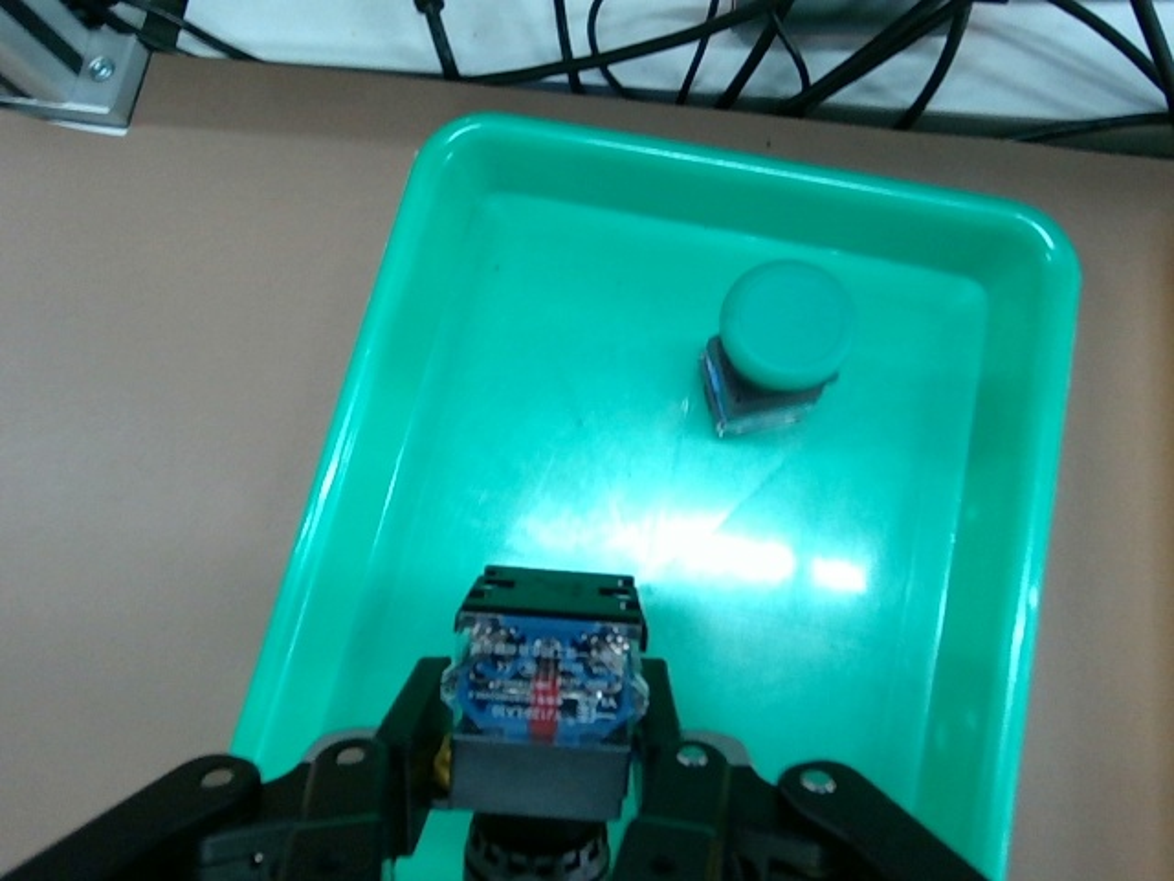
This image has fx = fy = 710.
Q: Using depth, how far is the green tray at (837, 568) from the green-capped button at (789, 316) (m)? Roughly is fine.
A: 0.11
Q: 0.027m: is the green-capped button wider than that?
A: Yes
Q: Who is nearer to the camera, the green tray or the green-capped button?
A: green-capped button
